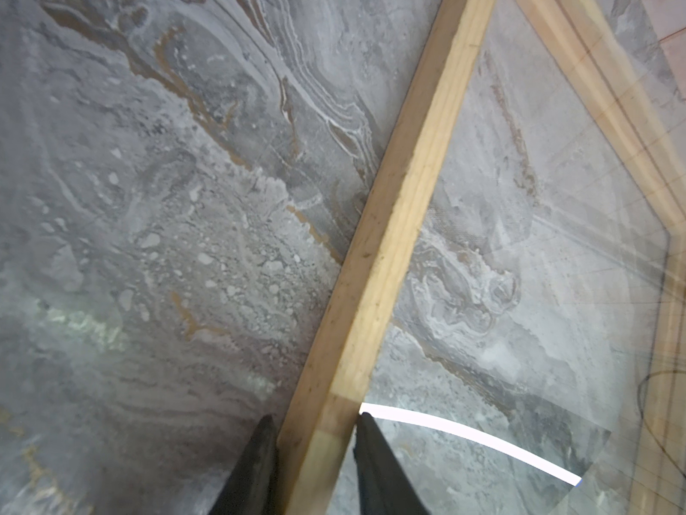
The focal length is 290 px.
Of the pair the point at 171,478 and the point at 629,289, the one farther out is the point at 629,289.
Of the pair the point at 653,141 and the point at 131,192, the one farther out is the point at 653,141.
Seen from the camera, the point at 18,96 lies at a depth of 6.6 cm.
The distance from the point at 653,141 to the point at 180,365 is 35.5 cm.
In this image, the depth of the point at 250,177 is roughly 9.7 cm.
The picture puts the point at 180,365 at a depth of 8.3 cm.
